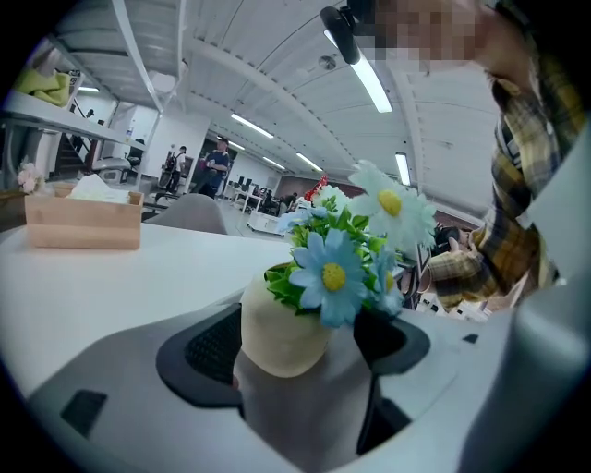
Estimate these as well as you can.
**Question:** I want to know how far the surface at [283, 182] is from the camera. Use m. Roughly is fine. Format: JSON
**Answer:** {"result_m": 4.82}

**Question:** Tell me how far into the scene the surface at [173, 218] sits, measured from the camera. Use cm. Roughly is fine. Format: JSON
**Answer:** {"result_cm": 70}

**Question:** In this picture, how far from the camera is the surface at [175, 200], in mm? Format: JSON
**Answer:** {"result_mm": 714}

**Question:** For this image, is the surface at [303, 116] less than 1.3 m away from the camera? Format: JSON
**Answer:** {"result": false}

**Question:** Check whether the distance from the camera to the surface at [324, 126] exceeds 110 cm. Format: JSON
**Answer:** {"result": true}

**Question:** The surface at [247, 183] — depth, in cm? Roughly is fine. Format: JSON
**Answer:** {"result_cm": 453}

